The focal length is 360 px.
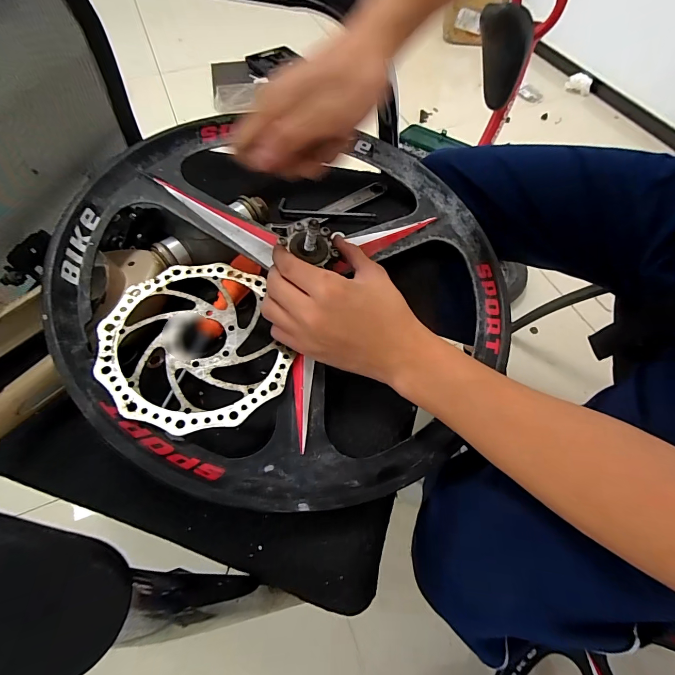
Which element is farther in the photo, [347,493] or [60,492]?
[60,492]

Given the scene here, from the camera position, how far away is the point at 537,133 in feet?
4.393

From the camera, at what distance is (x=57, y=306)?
0.273 metres

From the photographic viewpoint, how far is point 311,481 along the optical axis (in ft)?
0.869

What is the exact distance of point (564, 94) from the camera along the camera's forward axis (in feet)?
4.650

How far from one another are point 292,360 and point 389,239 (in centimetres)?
17.4

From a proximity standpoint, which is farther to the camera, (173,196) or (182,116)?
(182,116)

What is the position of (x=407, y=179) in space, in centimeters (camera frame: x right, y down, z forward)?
(8.4, -18.9, 42.9)

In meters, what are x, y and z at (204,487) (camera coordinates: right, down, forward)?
(-0.089, 0.100, 0.240)

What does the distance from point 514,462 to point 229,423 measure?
19.9 centimetres

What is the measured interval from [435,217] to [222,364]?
0.286 meters

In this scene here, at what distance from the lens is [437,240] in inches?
15.67

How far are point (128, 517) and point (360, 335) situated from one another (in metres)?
0.234

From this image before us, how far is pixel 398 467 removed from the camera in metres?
0.281

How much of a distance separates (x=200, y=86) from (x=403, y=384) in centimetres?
183.6

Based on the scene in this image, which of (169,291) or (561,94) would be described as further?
(561,94)

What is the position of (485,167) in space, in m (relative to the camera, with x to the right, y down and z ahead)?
(0.188, -0.216, 0.455)

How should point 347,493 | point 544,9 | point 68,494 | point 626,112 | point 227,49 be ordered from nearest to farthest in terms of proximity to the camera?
1. point 347,493
2. point 68,494
3. point 544,9
4. point 626,112
5. point 227,49

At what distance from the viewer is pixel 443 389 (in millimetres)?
253

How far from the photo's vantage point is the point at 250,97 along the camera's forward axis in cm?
125.8

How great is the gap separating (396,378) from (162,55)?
1.784m

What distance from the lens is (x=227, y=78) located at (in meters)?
1.564

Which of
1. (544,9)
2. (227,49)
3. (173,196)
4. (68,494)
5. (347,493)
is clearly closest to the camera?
(347,493)
